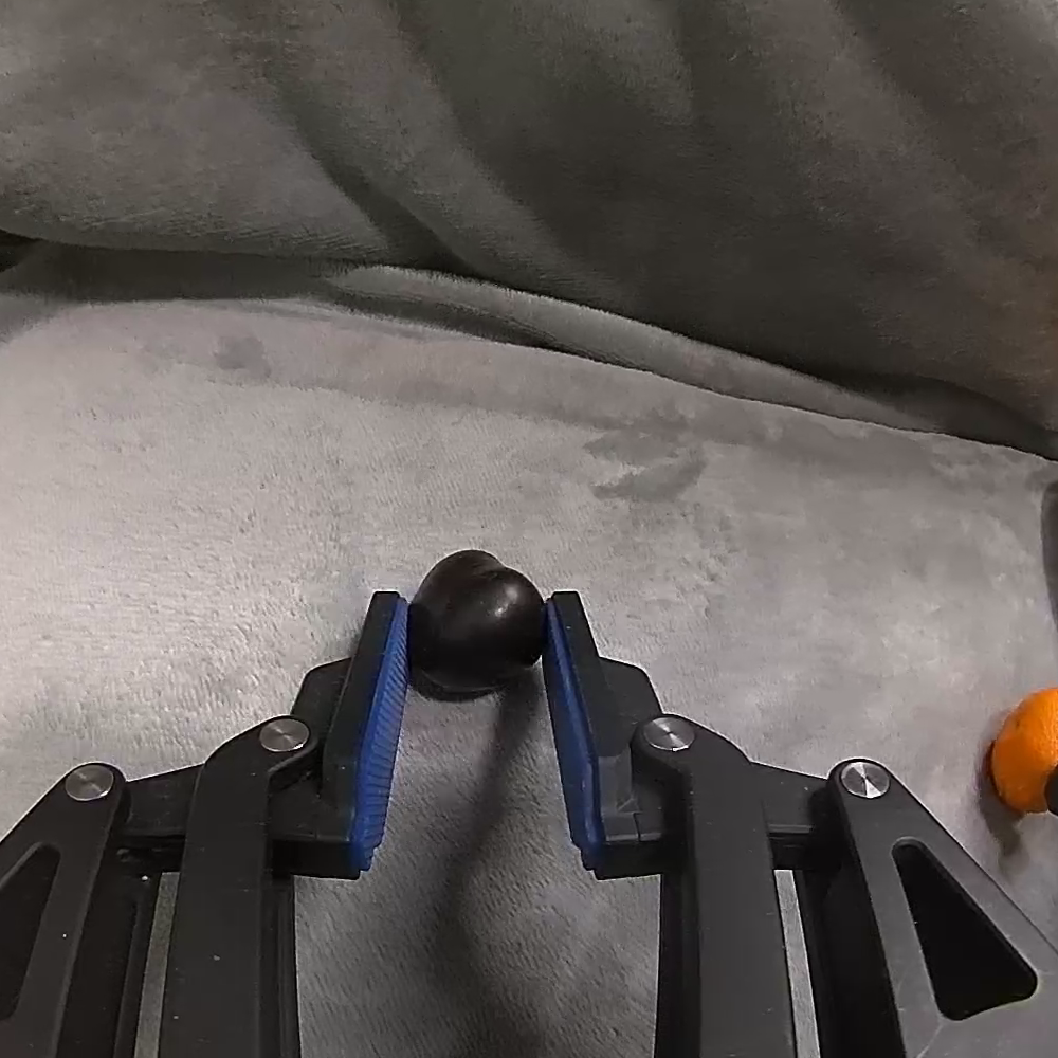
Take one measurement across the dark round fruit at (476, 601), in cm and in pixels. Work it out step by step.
Actual size ~ 2.8 cm
Endpoints: (476, 550), (476, 695)
Apparent size = 695 - 550 = 145 px
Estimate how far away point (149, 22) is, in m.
0.123
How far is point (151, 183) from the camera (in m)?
0.146
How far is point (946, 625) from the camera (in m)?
0.160
